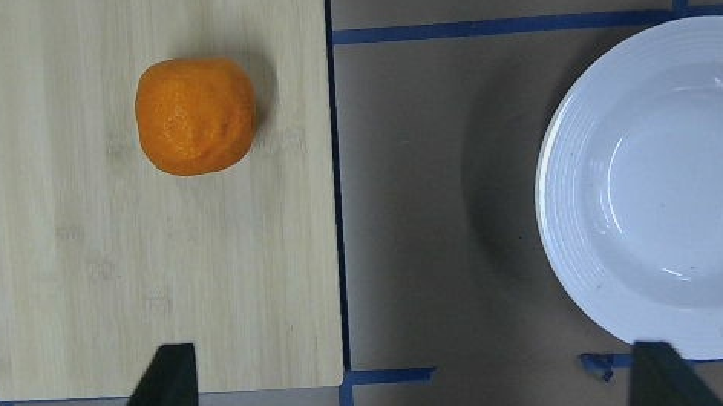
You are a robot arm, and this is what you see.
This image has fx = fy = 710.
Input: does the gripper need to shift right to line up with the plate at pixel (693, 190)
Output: yes
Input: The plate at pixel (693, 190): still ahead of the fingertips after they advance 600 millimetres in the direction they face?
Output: no
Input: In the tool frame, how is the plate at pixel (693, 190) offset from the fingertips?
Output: right: 222 millimetres, down: 35 millimetres, forward: 324 millimetres
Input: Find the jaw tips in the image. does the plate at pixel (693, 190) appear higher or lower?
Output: higher
